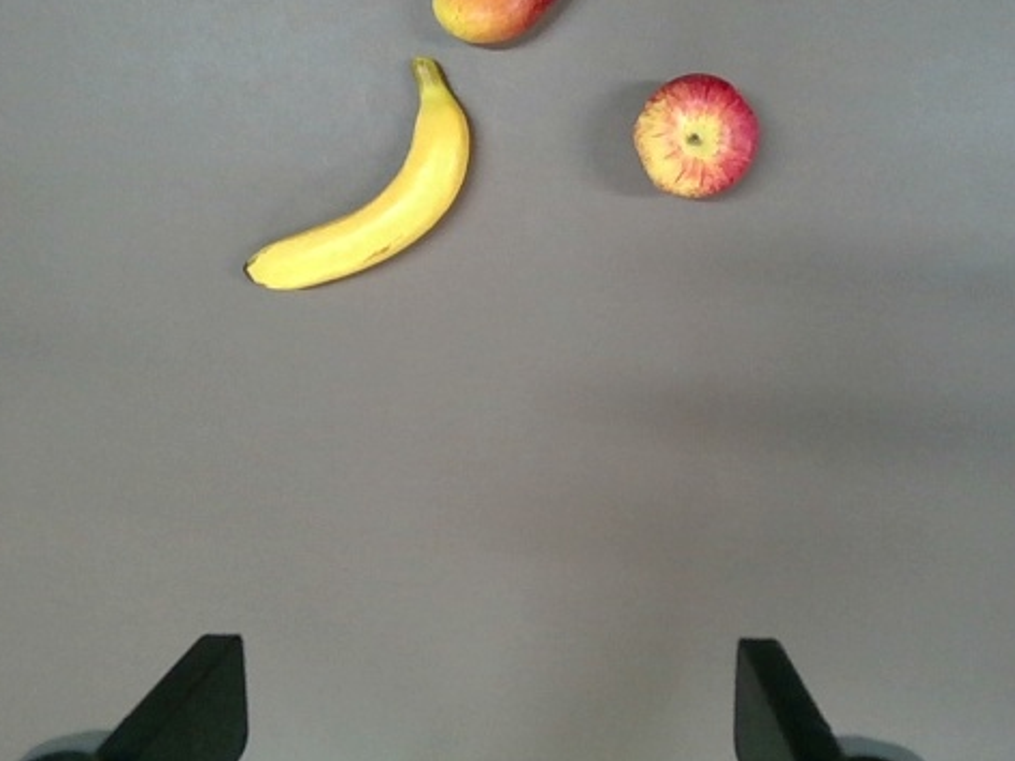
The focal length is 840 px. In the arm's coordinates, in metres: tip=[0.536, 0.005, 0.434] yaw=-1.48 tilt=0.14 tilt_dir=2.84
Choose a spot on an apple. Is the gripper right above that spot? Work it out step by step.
Apple: at (695, 136)
Where the gripper would land: (561, 319)
Gap right in the picture ≈ 0.084 m
Gap up in the picture ≈ 0.121 m
Picture right, in the arm's axes = (cos(yaw), sin(yaw)) = (cos(-1.48), sin(-1.48)) = (0.091, -0.996)
Picture up, in the arm's axes = (-sin(yaw), cos(yaw)) = (0.996, 0.091)
Move = gap right × picture right + gap up × picture up = 0.084 × (0.091, -0.996) + 0.121 × (0.996, 0.091) = (0.128, -0.073) m
Target = tip + move = (0.536, 0.005) + (0.128, -0.073) = (0.664, -0.068) m
Length of the move = √(0.128² + (-0.073)²) = 0.147 m
Lined up (within 0.02 m)? 0.147 ≥ 0.02, so no
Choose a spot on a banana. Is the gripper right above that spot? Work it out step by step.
Banana: at (342, 248)
Where the gripper would land: (561, 319)
Gap right in the picture ≈ -0.143 m
Gap up in the picture ≈ 0.055 m
Picture right, in the arm's axes = (cos(yaw), sin(yaw)) = (cos(-1.48), sin(-1.48)) = (0.091, -0.996)
Picture up, in the arm's axes = (-sin(yaw), cos(yaw)) = (0.996, 0.091)
Move = gap right × picture right + gap up × picture up = -0.143 × (0.091, -0.996) + 0.055 × (0.996, 0.091) = (0.042, 0.147) m
Target = tip + move = (0.536, 0.005) + (0.042, 0.147) = (0.578, 0.152) m
Length of the move = √(0.042² + 0.147²) = 0.153 m
Lined up (within 0.02 m)? 0.153 ≥ 0.02, so no
